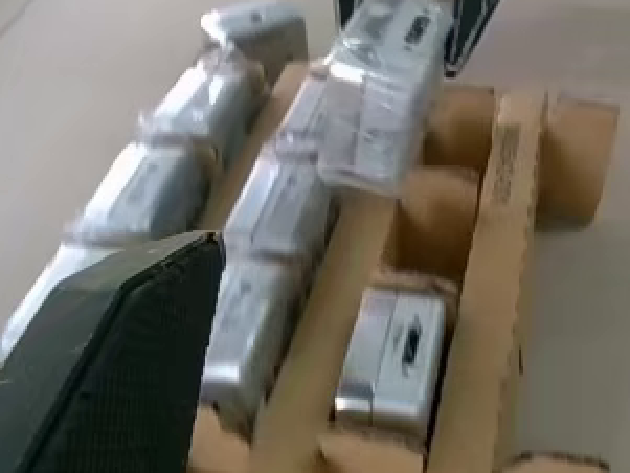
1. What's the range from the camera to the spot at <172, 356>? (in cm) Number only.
8.7
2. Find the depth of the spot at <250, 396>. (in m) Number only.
0.214
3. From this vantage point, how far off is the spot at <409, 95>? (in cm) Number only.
23.6
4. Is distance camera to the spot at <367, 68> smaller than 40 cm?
Yes
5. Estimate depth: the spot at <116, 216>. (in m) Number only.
0.259
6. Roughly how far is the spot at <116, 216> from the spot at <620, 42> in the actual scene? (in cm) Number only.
25.9
